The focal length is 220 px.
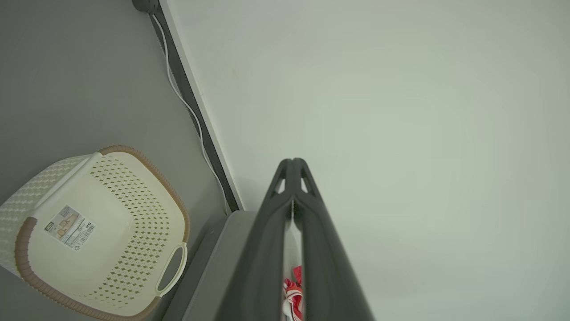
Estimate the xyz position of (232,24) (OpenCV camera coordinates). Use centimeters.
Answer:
(-12.8, -31.8, 52.3)

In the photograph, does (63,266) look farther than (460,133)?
No

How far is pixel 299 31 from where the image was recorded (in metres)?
0.51

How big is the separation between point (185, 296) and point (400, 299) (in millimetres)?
1218

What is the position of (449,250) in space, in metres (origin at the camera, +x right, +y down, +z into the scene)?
(0.689, 0.398, 0.880)

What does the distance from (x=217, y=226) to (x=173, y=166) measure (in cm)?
23.8

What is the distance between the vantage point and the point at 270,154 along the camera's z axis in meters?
0.76

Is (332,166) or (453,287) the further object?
(453,287)

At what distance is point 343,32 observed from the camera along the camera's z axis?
0.49 metres

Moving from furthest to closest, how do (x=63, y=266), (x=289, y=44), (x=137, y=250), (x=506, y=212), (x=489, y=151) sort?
1. (x=506, y=212)
2. (x=489, y=151)
3. (x=289, y=44)
4. (x=137, y=250)
5. (x=63, y=266)

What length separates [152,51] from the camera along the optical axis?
1.854 feet

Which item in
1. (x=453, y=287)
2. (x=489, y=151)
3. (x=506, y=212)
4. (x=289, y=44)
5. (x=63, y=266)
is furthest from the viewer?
(x=453, y=287)

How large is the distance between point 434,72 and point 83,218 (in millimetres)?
814

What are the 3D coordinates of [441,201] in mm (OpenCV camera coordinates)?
(545, 161, 740)

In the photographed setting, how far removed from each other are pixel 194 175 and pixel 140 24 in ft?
1.46

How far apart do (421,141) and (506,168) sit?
0.951 ft

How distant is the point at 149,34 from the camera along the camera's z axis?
0.55 m

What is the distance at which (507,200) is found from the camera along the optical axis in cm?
68.5

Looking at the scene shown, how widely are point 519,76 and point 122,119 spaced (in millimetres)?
925

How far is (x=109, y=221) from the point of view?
44.5 centimetres

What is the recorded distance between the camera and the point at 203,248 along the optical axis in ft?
2.13

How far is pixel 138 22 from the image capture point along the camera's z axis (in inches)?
20.46

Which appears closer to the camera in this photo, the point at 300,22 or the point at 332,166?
the point at 300,22
